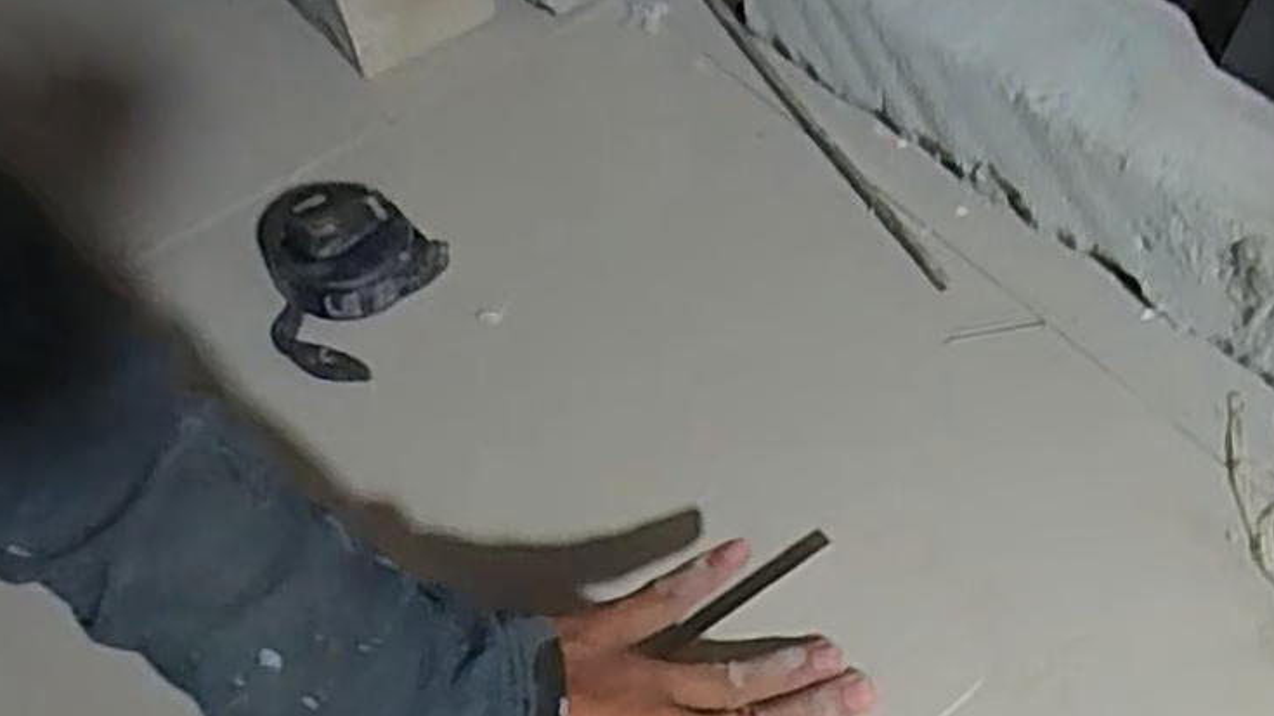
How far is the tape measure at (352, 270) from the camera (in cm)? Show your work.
Endpoints: (352, 181), (352, 384)
Physical size ≈ 9.4 cm
Size in pixels = 384 - 181 = 203 px
Focal length ≈ 1200 px
Depth = focal length * physical size / size in pixels = 1200 * 9.4 / 203 = 55.6 cm
